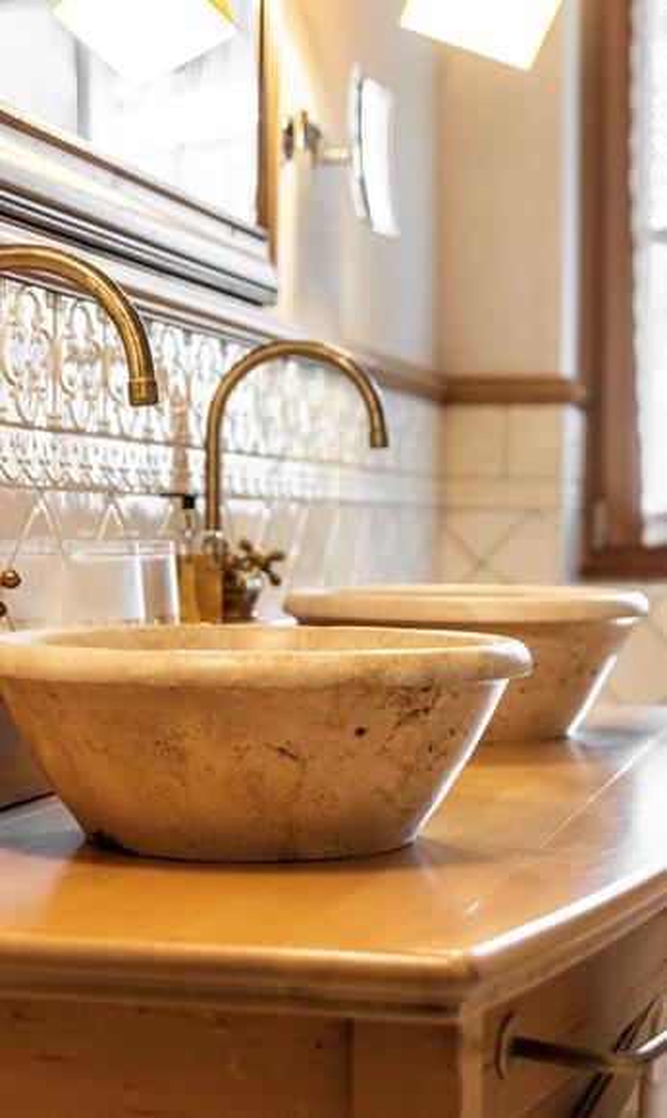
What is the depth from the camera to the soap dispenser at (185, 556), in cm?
180.8
